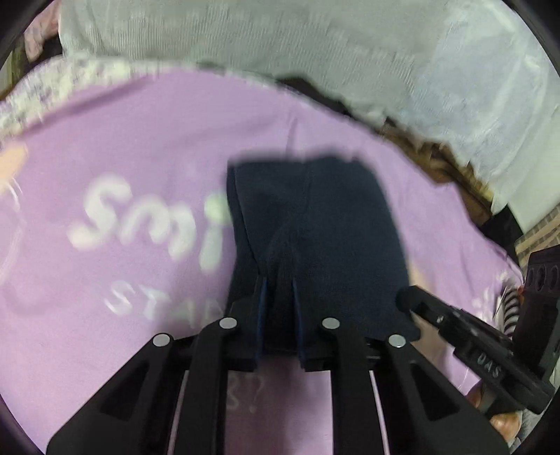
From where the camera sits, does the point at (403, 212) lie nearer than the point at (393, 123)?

Yes

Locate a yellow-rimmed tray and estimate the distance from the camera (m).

No yellow-rimmed tray visible

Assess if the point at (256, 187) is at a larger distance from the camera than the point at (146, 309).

Yes

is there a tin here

No

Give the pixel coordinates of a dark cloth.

(315, 224)

